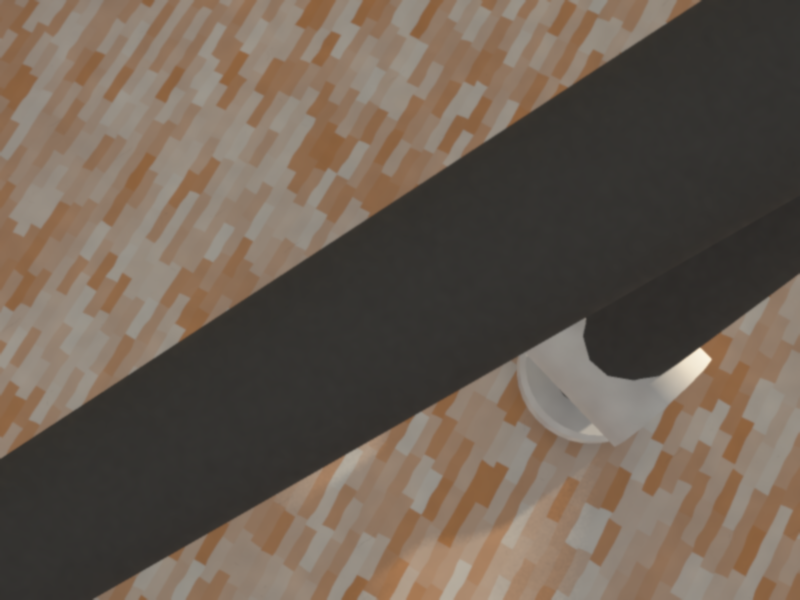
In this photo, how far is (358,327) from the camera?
24.3 centimetres

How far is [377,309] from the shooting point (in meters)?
0.241

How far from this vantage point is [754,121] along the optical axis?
0.701 ft

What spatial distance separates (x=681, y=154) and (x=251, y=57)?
54.2cm

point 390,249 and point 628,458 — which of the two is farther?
point 628,458

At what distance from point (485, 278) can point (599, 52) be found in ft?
1.648

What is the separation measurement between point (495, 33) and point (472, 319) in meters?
0.504

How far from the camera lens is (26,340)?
66.1 cm

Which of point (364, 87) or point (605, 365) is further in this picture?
point (364, 87)

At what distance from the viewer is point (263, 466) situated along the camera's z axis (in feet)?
0.860

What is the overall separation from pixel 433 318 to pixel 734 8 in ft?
0.368

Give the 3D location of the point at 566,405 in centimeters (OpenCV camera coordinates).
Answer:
(11.4, 7.2, 58.7)

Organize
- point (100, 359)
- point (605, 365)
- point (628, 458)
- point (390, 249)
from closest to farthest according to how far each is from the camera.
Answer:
point (390, 249) → point (605, 365) → point (628, 458) → point (100, 359)

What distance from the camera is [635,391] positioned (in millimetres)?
487

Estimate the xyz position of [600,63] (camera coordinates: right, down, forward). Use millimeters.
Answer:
(158, -187, 676)

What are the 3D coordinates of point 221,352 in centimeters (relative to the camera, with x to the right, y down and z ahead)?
(-5.4, 1.6, 26.0)

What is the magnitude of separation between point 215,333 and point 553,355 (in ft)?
0.936

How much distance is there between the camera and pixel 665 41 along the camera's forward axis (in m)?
0.227

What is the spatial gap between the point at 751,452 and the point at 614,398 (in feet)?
0.579

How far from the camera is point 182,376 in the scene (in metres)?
0.264

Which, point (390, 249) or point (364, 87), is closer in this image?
point (390, 249)

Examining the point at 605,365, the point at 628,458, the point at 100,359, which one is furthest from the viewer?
the point at 100,359

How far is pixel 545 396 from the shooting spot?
1.934 feet
